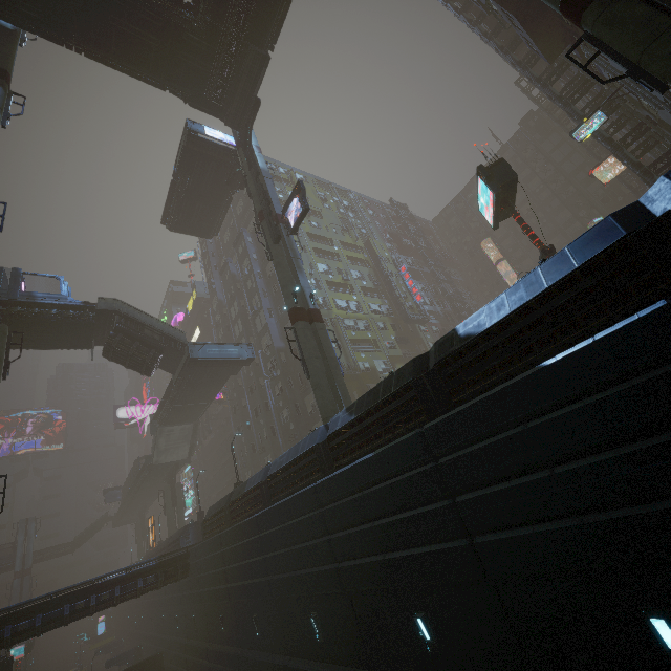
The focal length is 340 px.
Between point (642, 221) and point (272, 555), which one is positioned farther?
point (272, 555)

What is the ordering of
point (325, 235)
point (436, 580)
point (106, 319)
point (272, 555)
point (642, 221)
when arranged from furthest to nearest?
point (325, 235) > point (106, 319) > point (272, 555) > point (436, 580) > point (642, 221)

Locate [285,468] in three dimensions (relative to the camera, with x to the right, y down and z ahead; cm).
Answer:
(-238, 633, 1602)

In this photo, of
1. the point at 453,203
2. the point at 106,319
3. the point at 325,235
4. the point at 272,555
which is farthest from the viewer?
the point at 453,203

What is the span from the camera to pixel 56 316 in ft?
81.5

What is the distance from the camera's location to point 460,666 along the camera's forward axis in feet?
27.5

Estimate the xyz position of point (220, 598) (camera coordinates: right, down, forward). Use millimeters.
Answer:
(-7036, 16097, 20562)

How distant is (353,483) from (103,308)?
25.6 meters

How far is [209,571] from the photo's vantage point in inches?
890

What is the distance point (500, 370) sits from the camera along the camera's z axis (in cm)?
811

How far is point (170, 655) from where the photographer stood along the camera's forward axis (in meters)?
29.4

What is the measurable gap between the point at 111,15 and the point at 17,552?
77897 millimetres

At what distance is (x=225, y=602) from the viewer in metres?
20.4

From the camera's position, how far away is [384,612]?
10422mm

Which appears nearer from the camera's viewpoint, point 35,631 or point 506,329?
point 506,329

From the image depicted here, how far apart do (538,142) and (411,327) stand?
1737 inches

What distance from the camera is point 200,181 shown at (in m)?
31.9

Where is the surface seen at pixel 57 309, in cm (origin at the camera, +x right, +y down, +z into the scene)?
(-2068, -191, 2492)

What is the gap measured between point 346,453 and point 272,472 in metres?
6.20

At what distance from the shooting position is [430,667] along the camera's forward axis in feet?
29.8

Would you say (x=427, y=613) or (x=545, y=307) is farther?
(x=427, y=613)

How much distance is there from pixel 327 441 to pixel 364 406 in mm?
2515

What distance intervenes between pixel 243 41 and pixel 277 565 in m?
32.5
